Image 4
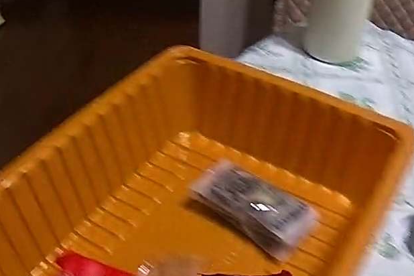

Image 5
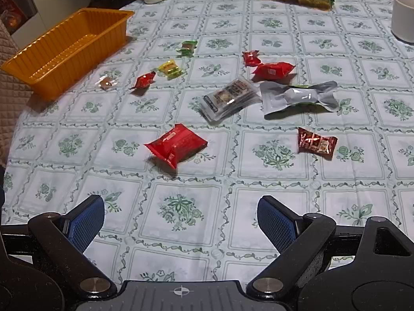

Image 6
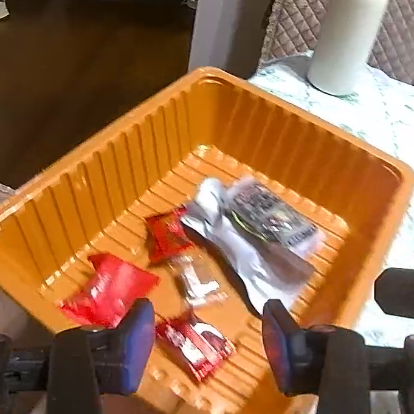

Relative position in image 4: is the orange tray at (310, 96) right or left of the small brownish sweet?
Right.
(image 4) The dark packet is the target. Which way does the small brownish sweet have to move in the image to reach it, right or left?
Right.
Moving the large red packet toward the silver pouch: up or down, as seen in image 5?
Up.
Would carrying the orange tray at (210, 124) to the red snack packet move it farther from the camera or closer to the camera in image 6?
Closer.
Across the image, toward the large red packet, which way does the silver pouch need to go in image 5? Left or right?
Left.
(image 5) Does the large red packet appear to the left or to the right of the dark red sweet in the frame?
Left.
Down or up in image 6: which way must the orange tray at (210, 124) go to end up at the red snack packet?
Down.
